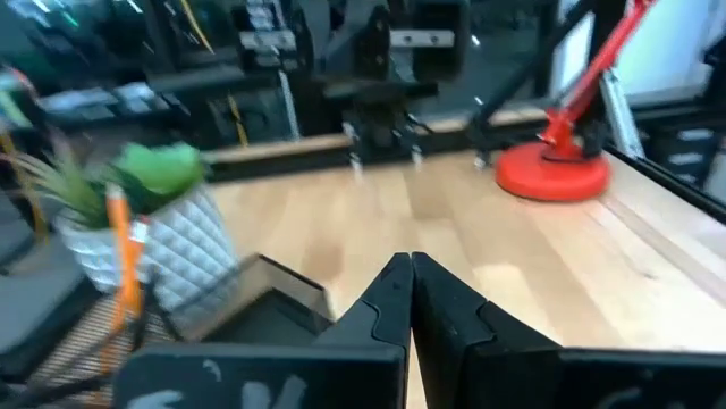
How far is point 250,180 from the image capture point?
2.223ft

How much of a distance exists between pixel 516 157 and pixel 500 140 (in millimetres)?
78

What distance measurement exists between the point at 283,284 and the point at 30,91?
2.140 m

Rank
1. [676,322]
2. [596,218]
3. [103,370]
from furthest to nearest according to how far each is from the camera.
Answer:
1. [596,218]
2. [676,322]
3. [103,370]

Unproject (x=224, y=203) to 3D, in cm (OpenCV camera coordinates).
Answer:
(-23.7, -0.7, 60.9)

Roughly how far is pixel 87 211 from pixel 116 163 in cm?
5.0

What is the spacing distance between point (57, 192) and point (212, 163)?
1.427 ft

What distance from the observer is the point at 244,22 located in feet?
0.968

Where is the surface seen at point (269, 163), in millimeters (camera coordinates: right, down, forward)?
(-184, -85, 697)

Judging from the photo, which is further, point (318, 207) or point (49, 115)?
point (49, 115)

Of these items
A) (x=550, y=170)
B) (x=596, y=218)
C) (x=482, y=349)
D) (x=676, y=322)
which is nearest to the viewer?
(x=482, y=349)

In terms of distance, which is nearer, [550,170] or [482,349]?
[482,349]

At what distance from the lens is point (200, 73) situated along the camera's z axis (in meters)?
0.943

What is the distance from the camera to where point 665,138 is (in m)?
0.631

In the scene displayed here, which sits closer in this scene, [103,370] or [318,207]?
[103,370]

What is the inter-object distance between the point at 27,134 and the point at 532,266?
228.9 cm

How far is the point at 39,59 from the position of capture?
279.1 centimetres

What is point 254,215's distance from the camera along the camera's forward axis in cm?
56.0

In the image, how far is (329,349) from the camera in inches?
1.40

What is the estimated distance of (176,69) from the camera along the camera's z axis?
3.135ft

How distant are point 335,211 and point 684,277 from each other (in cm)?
40.1

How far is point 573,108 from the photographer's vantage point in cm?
49.4

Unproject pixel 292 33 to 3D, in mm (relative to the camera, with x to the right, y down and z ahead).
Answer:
(-61, -143, 300)
